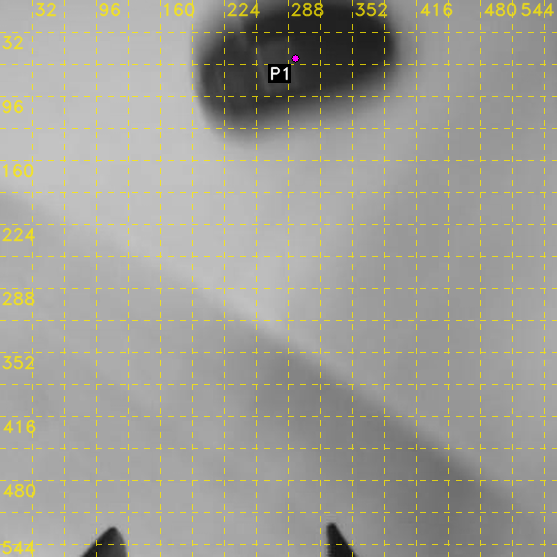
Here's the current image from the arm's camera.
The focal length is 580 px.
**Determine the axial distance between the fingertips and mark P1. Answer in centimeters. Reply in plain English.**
Roughly 21.0 cm.

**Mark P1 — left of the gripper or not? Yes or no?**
No

